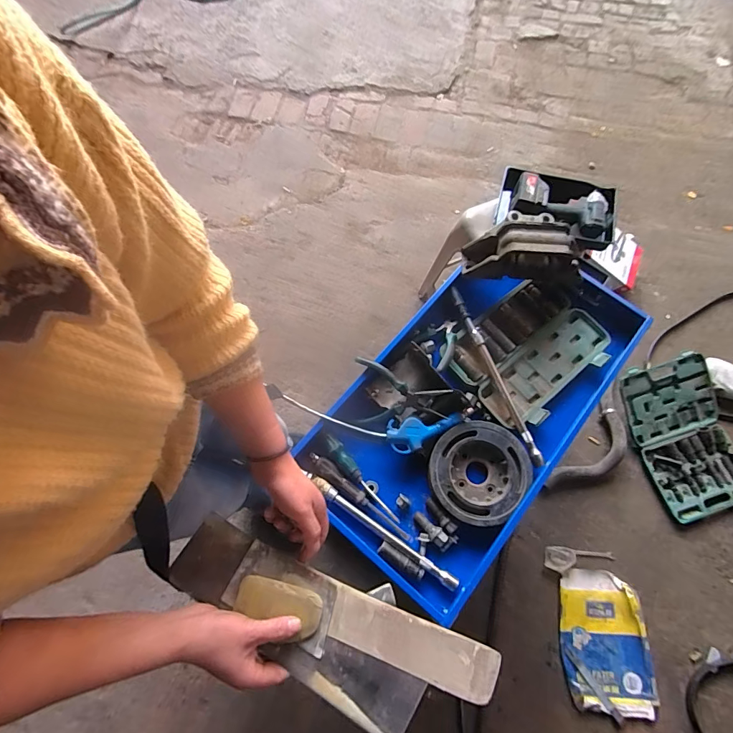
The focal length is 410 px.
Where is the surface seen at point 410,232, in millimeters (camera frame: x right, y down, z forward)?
(182, -546, 1676)

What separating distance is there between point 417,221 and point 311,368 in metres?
0.774

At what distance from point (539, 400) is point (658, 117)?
2.036 meters

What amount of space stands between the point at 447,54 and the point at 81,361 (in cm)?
246.1

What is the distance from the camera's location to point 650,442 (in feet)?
4.281

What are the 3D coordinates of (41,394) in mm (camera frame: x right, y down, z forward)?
(-168, 15, 212)

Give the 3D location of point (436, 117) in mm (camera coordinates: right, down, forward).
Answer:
(330, -1168, 1934)

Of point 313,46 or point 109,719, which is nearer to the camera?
point 109,719

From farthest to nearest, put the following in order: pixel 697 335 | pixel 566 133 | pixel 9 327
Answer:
pixel 566 133 > pixel 697 335 > pixel 9 327

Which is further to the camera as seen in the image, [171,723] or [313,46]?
[313,46]

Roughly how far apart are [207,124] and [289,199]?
0.621 metres

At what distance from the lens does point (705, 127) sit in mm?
1907

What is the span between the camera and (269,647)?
447mm

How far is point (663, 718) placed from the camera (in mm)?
1034

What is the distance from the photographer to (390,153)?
1845 millimetres

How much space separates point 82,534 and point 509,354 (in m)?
0.683

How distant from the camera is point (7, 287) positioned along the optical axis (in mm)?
181

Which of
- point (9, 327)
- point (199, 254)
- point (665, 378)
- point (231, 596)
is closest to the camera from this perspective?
point (9, 327)

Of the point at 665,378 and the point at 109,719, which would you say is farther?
the point at 665,378

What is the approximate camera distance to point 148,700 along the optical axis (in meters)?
1.106

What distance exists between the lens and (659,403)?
51.88 inches

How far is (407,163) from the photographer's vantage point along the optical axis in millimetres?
1846

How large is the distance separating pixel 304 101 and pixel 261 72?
0.270m
